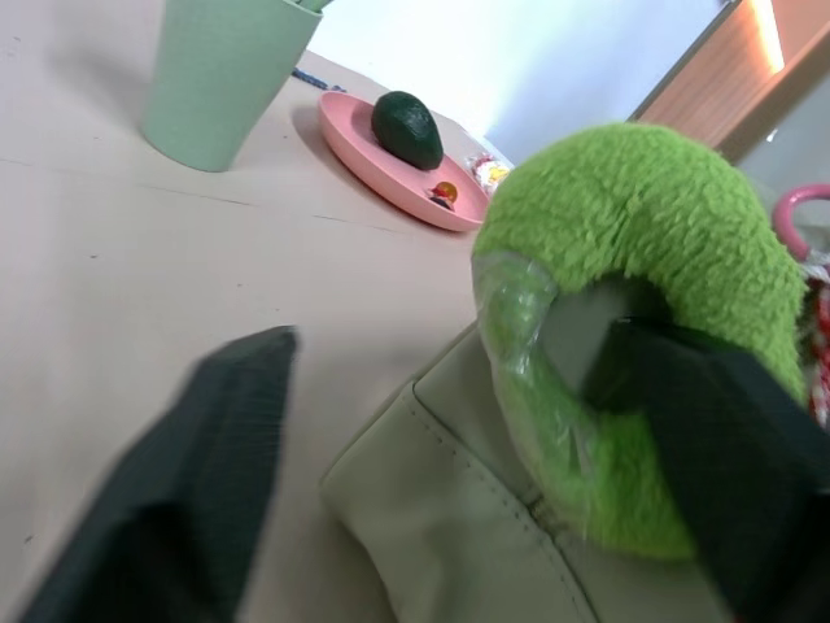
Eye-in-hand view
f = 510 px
Which is nearer the left edge of the frame, the avocado or the green plush keychain?

the avocado

Reading this image like a line of English text, which would you reach first, the avocado or the green plush keychain?

the avocado

At a constant speed, which of the green plush keychain or the avocado would the camera reach later if heading straight for it?

the avocado

If a sonar at the camera pinged, whose echo would come back first, the avocado or the green plush keychain?

the green plush keychain

